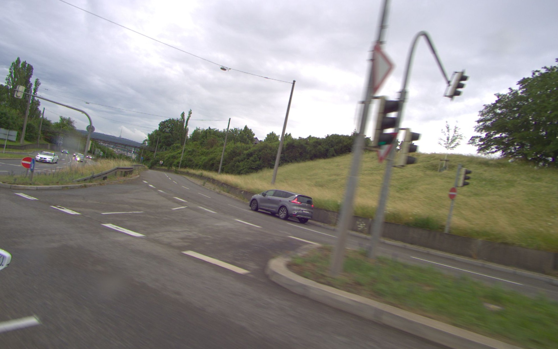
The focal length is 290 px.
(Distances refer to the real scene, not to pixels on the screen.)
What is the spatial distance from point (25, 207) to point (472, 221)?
667 inches

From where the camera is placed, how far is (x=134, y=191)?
15808 millimetres

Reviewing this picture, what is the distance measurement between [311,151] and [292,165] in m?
4.39

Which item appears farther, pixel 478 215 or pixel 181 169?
pixel 181 169

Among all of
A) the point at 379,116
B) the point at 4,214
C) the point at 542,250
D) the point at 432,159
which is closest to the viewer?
the point at 379,116

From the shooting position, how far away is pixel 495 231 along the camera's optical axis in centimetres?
1224

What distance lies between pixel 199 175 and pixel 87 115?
34.1 m

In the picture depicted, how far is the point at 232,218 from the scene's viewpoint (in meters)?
11.4

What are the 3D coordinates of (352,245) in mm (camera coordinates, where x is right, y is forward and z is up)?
(2553, 10139, -2134)

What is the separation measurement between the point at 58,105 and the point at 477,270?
30.4 m

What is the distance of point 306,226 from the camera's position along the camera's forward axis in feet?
49.9

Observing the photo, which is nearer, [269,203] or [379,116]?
[379,116]

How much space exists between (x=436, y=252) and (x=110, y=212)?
13068mm

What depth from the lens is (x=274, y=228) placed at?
35.6ft

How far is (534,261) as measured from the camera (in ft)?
36.3

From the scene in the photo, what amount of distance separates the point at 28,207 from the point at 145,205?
12.2 ft

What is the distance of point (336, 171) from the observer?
99.3 feet

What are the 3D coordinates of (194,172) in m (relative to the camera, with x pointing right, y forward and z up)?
(-19.05, 63.79, 2.15)

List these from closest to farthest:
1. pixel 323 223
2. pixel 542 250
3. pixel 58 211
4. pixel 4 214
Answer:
pixel 4 214 → pixel 58 211 → pixel 542 250 → pixel 323 223

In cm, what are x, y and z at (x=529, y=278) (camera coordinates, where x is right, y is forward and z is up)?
(891, 1027, -331)

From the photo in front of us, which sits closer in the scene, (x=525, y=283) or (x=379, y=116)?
(x=379, y=116)

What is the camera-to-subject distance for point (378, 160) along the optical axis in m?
6.54

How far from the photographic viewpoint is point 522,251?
37.2 feet
